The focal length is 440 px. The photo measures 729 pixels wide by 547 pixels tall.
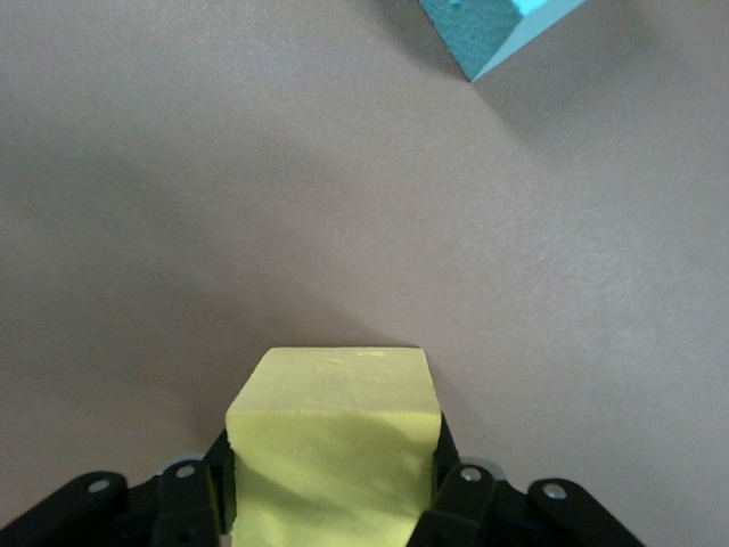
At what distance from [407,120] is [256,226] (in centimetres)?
7.0

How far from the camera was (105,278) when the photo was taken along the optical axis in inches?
6.90

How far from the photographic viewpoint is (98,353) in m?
0.18

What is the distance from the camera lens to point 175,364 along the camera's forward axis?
180 millimetres

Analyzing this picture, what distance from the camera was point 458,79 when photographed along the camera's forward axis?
16.2cm

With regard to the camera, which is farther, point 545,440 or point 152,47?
point 545,440

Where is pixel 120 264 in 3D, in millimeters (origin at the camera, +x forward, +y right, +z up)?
(174, -98, 5)

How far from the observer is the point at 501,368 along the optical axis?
0.588 ft

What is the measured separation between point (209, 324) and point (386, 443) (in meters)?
0.09

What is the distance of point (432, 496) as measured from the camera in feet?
0.41

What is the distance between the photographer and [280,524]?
0.410ft

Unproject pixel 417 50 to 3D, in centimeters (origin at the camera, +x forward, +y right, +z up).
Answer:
(16.1, 1.8, 8.4)

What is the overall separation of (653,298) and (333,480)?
14.2 cm

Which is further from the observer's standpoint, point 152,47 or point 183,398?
point 183,398

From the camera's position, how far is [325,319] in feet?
0.58

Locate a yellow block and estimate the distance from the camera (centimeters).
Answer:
[333,438], 12.0 centimeters

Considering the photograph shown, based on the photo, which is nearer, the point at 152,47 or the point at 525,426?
the point at 152,47
